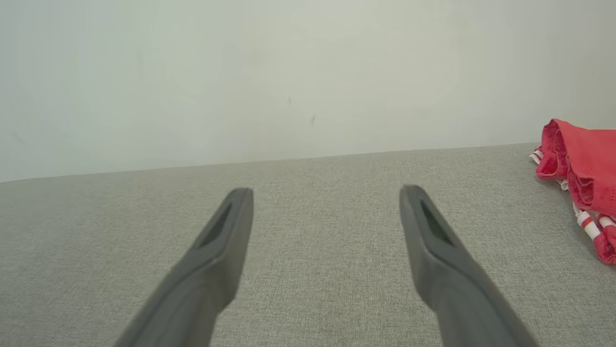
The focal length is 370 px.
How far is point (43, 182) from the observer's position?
551 millimetres

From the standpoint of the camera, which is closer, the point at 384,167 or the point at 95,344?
the point at 95,344

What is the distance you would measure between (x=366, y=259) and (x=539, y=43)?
1.515 ft

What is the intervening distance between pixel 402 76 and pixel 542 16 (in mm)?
214

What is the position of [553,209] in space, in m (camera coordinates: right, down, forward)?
(0.205, 0.030, 0.285)

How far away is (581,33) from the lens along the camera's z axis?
494 millimetres

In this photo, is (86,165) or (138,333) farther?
(86,165)

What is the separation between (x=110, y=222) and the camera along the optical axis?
38.2cm

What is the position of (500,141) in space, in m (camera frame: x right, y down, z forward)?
(0.319, -0.054, 0.579)

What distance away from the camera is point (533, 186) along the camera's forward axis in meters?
0.322

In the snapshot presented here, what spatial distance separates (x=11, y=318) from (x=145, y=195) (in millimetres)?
177

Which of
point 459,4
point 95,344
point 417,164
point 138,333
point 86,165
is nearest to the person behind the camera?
point 138,333

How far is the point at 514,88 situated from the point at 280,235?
45.4cm

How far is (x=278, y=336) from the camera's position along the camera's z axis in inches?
8.74

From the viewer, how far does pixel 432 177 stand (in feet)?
1.211

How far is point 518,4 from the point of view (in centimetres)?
49.8

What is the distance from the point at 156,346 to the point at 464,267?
62 millimetres

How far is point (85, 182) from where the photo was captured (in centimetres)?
51.4

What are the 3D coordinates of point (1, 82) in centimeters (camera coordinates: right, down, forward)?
(-56.5, -16.9, 71.2)

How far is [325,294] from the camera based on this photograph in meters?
0.244

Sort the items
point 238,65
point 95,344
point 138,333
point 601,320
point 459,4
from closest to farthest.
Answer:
point 138,333, point 601,320, point 95,344, point 459,4, point 238,65

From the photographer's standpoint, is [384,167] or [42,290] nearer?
[42,290]

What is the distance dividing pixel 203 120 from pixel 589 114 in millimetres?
639
